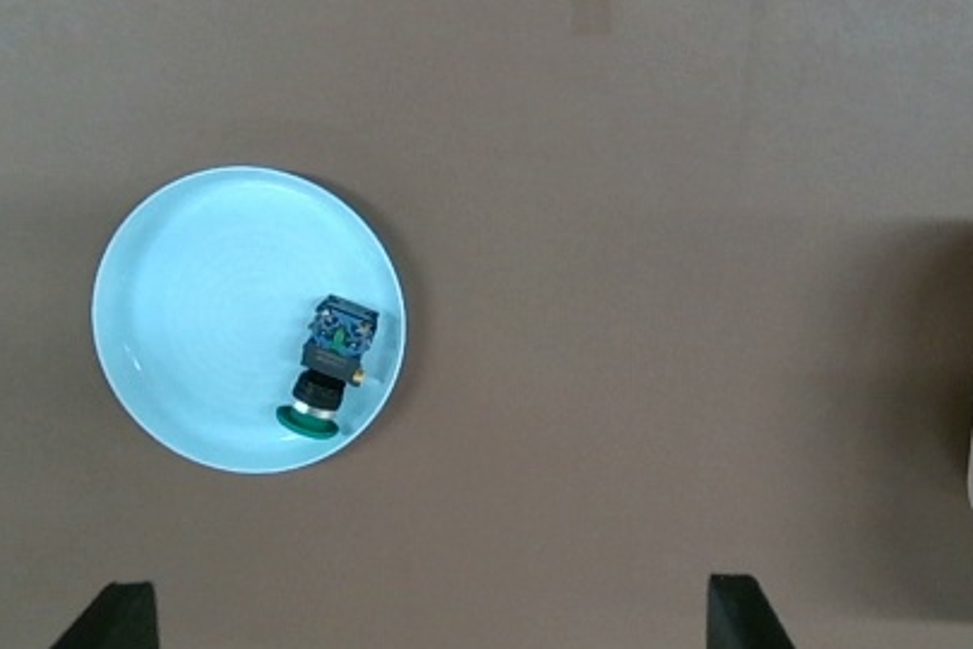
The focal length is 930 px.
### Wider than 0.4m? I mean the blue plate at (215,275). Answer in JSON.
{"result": false}

